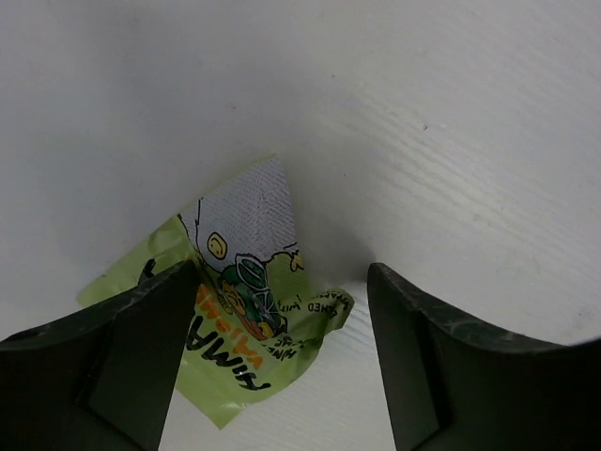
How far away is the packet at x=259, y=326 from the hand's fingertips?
2.4 centimetres.
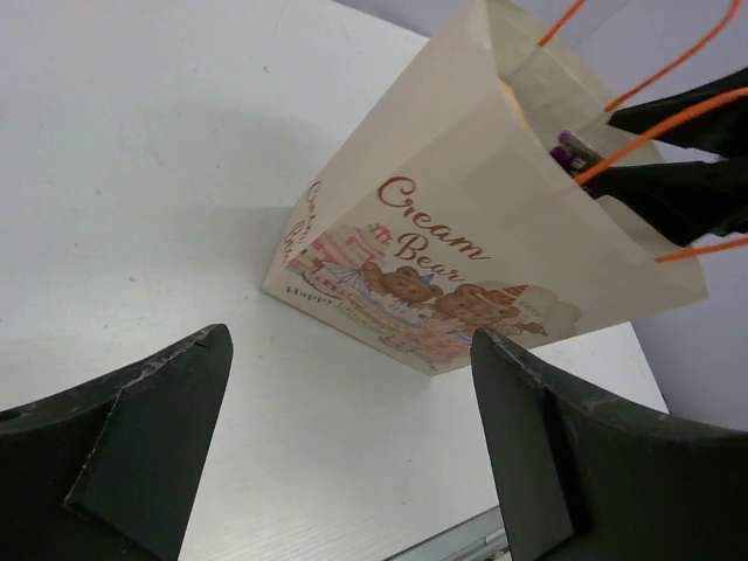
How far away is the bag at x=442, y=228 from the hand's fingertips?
16.7 centimetres.
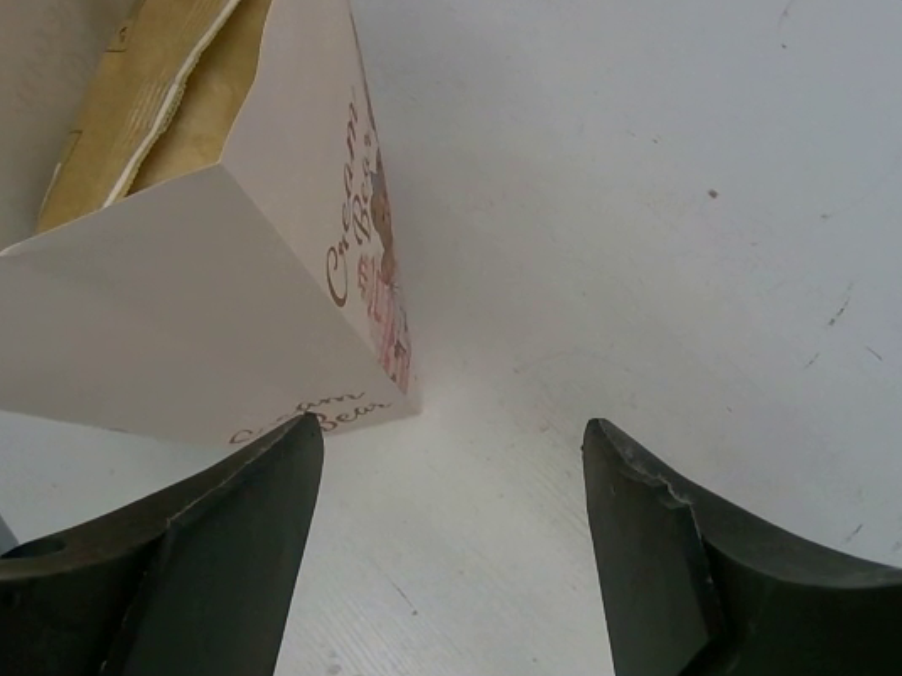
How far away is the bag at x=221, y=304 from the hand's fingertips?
10.7 centimetres.
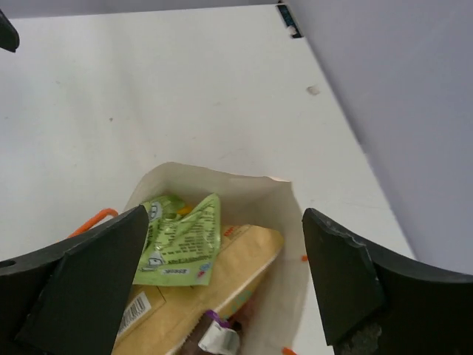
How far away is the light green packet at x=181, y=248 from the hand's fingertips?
12.5 centimetres.
